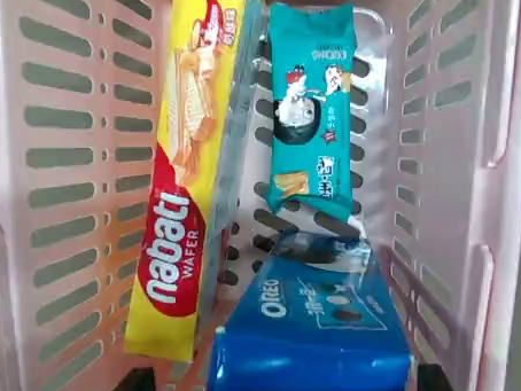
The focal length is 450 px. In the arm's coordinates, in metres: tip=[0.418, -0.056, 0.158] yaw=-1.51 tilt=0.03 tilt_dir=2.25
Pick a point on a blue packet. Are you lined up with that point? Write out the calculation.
Blue packet: at (308, 376)
Spot straight below the gripper: (290, 368)
Error right in the picture ~ 0.007 m
Error up in the picture ~ 0.008 m
Picture right, in the arm's axes = (cos(yaw), sin(yaw)) = (cos(-1.51), sin(-1.51)) = (0.061, -0.998)
Picture up, in the arm's axes = (-sin(yaw), cos(yaw)) = (0.998, 0.061)
Move = error right * picture right + error up * picture up = 0.007 * (0.061, -0.998) + 0.008 * (0.998, 0.061) = (0.008, -0.006) m
Target = tip + move = (0.418, -0.056) + (0.008, -0.006) = (0.426, -0.062) m
Length of the move = sqrt(0.008**2 + (-0.006)**2) = 0.010 m
Lined up (within 0.02 m)? 0.010 < 0.02, so yes
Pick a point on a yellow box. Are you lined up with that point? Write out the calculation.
Yellow box: at (189, 143)
Spot straight below the gripper: (290, 368)
Error right in the picture ~ -0.048 m
Error up in the picture ~ 0.079 m
Picture right, in the arm's axes = (cos(yaw), sin(yaw)) = (cos(-1.51), sin(-1.51)) = (0.061, -0.998)
Picture up, in the arm's axes = (-sin(yaw), cos(yaw)) = (0.998, 0.061)
Move = error right * picture right + error up * picture up = -0.048 * (0.061, -0.998) + 0.079 * (0.998, 0.061) = (0.076, 0.053) m
Target = tip + move = (0.418, -0.056) + (0.076, 0.053) = (0.494, -0.003) m
Length of the move = sqrt(0.076**2 + 0.053**2) = 0.093 m
Lined up (within 0.02 m)? 0.093 >= 0.02, so no
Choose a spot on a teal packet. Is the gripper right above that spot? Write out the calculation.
Teal packet: at (310, 107)
Spot straight below the gripper: (290, 368)
Error right in the picture ~ 0.004 m
Error up in the picture ~ 0.101 m
Picture right, in the arm's axes = (cos(yaw), sin(yaw)) = (cos(-1.51), sin(-1.51)) = (0.061, -0.998)
Picture up, in the arm's axes = (-sin(yaw), cos(yaw)) = (0.998, 0.061)
Move = error right * picture right + error up * picture up = 0.004 * (0.061, -0.998) + 0.101 * (0.998, 0.061) = (0.101, 0.002) m
Target = tip + move = (0.418, -0.056) + (0.101, 0.002) = (0.519, -0.054) m
Length of the move = sqrt(0.101**2 + 0.002**2) = 0.101 m
Lined up (within 0.02 m)? 0.101 >= 0.02, so no
